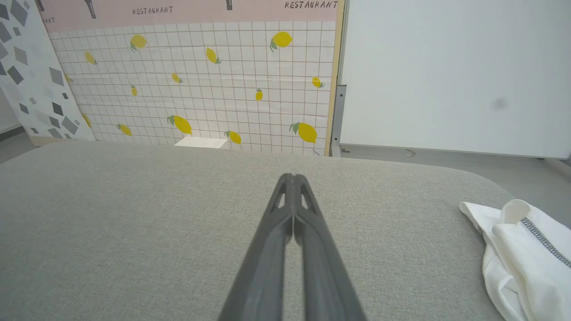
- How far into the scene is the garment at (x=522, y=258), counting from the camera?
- ~20.2 centimetres
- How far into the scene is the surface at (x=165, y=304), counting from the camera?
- ~19.8 centimetres
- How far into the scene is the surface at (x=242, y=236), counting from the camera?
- ~26.3 centimetres
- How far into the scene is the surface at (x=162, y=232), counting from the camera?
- ~26.7 centimetres
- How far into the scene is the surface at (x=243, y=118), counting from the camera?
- ~96.8 centimetres
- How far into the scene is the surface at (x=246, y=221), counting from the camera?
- ~28.3 centimetres
